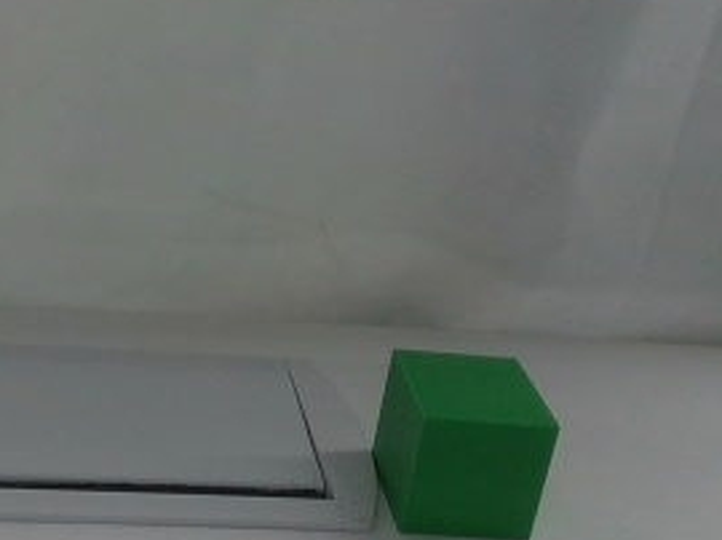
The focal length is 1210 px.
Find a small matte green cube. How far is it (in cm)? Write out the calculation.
Pixel: (469, 429)
Edge pixels: (458, 534), (473, 355)
Size in pixels = sqrt((473 - 458)^2 + (534 - 355)^2) = 180 px
Physical size: about 6.6 cm
Distance from the camera = focal length * physical size / size in pixels = 1210 * 6.6 / 180 = 44.4 cm
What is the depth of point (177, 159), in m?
0.558
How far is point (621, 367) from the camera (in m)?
0.571
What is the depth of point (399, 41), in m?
0.542
